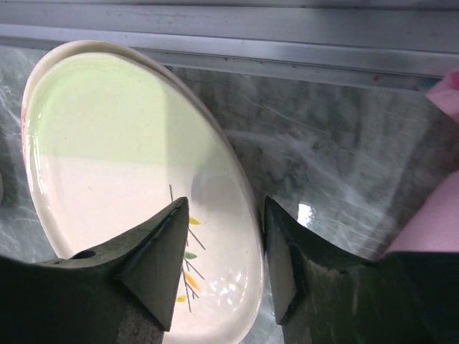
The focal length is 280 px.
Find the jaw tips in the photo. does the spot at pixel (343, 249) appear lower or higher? Lower
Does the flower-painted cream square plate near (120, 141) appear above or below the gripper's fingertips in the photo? Above
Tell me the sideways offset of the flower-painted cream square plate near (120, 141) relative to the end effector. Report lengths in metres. Left by 0.069m
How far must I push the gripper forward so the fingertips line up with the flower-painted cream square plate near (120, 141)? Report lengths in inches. 1.9in
